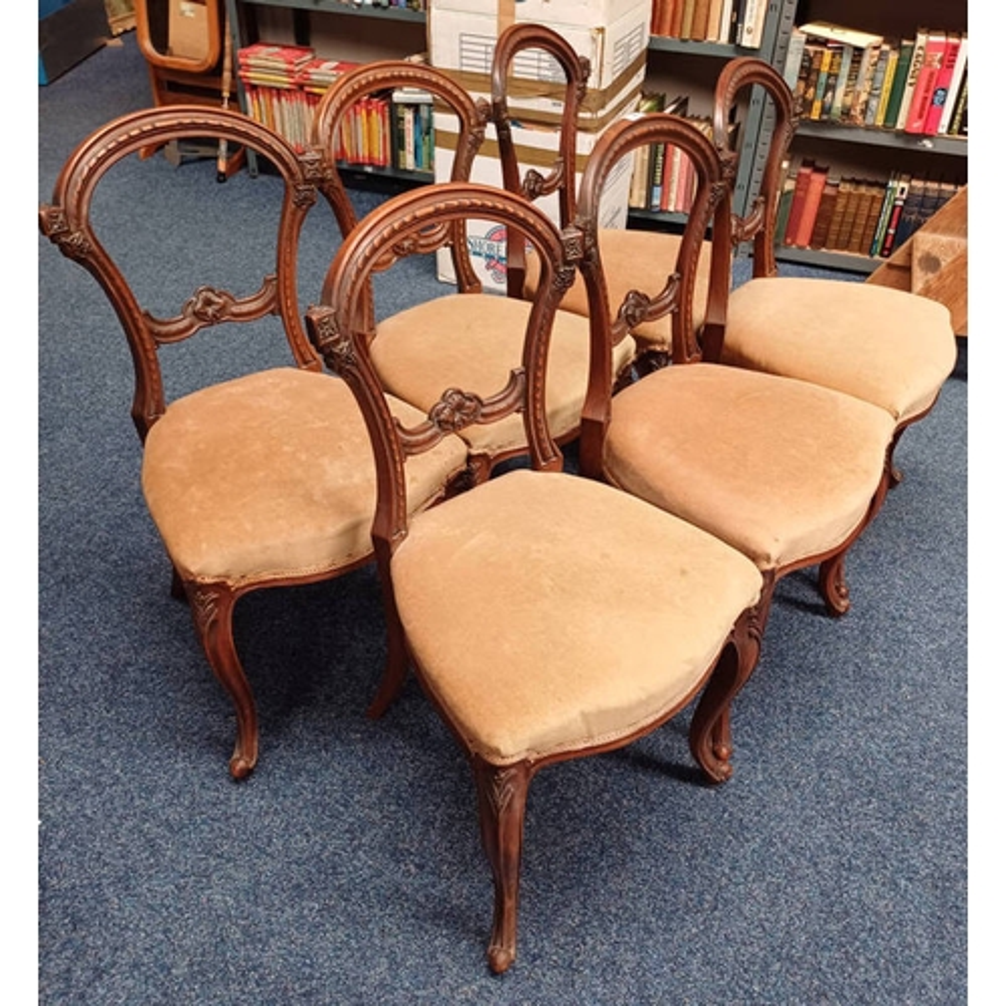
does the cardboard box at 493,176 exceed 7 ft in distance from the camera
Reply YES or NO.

YES

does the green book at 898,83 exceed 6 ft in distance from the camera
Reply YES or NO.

YES

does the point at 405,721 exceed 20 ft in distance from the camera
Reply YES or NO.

NO

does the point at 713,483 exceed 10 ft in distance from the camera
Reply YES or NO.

NO

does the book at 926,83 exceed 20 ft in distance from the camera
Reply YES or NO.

NO

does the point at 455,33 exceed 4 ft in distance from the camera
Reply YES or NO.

YES

